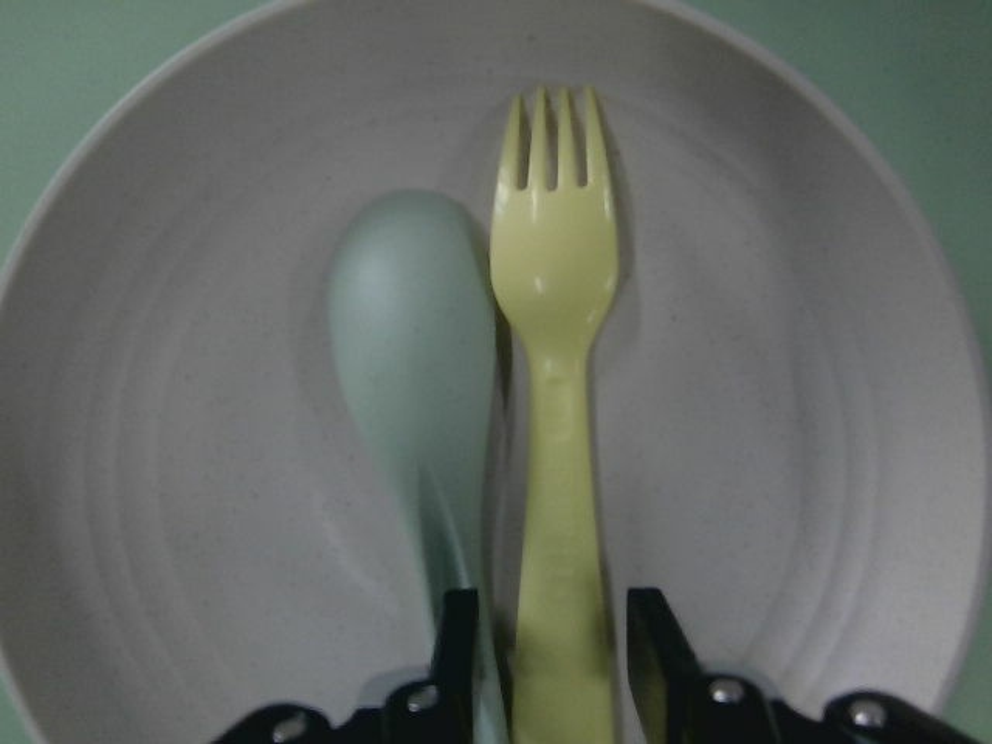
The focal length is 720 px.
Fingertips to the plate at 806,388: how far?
0.079m.
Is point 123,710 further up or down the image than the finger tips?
Down.
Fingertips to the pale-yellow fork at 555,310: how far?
0.072m.
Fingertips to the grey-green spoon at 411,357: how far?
0.069m.
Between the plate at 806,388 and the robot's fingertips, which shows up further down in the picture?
The robot's fingertips.
